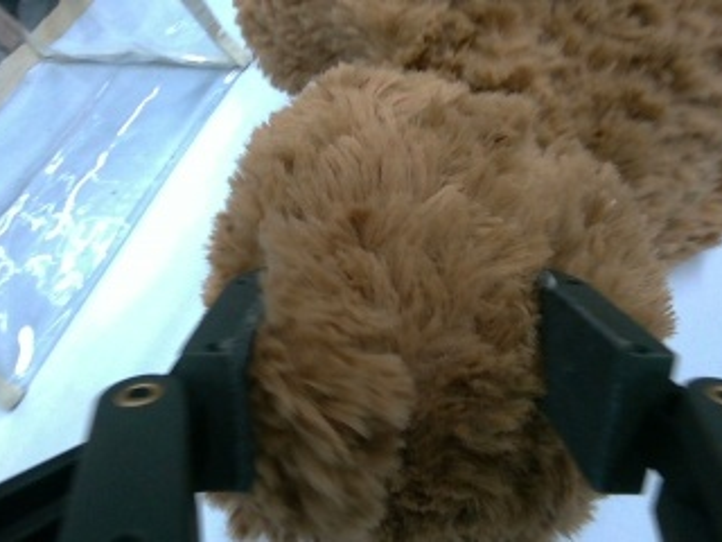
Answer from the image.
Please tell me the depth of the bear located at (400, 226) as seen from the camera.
approximately 8.8 cm
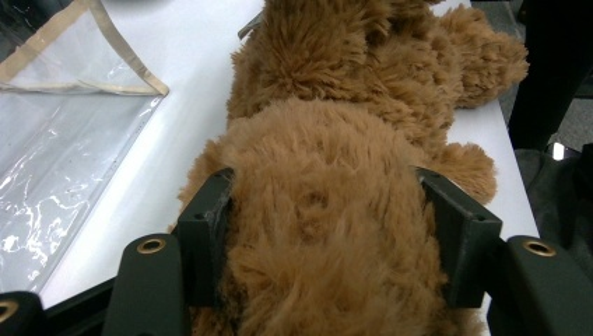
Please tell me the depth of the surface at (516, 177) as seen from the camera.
approximately 20.5 cm
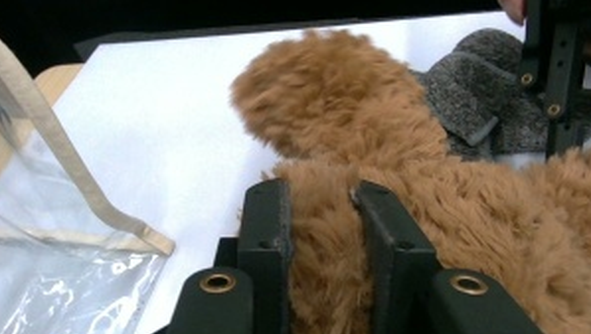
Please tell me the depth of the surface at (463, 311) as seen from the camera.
approximately 6.3 cm
